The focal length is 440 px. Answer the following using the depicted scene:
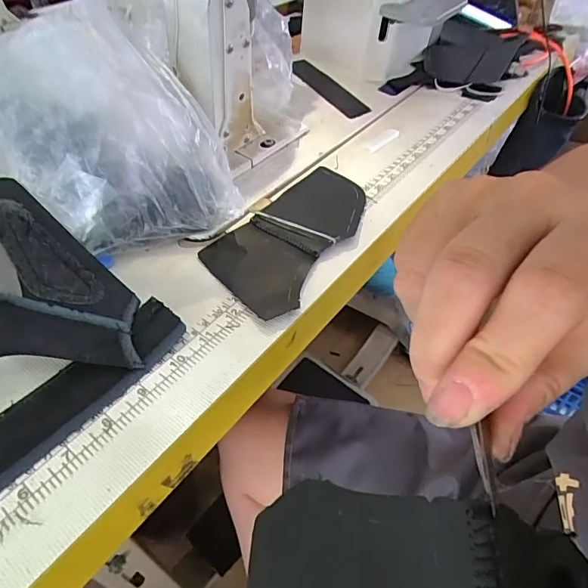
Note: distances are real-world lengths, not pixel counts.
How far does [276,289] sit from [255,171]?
163 mm

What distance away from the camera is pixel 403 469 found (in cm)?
41.1

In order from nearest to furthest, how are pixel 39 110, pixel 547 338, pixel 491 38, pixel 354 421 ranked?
1. pixel 547 338
2. pixel 39 110
3. pixel 354 421
4. pixel 491 38

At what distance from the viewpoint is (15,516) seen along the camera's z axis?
21.9cm

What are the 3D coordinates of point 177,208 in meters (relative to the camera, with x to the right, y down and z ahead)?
(-0.087, -0.064, 0.327)

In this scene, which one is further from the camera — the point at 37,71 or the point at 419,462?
the point at 419,462

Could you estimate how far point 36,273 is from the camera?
11.38 inches

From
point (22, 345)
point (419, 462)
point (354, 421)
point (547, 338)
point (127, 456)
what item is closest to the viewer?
point (547, 338)

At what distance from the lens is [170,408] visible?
0.26m

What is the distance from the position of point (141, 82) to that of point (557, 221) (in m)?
0.28

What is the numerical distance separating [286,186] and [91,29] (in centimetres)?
19.8

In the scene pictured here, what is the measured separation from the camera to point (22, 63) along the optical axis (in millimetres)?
299

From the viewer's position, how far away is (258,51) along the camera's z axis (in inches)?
17.12

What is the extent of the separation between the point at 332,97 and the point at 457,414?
1.662 feet

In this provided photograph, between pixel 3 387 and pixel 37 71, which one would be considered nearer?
pixel 3 387

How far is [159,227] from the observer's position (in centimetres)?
33.5

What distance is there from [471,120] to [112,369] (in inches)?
18.26

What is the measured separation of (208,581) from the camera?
2.495ft

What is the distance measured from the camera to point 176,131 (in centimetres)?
30.5

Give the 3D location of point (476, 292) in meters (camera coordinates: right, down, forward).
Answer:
(0.048, 0.000, 0.115)

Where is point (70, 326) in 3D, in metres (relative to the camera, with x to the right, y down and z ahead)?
(-0.144, 0.021, 0.281)

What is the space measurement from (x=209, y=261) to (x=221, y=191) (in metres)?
0.06
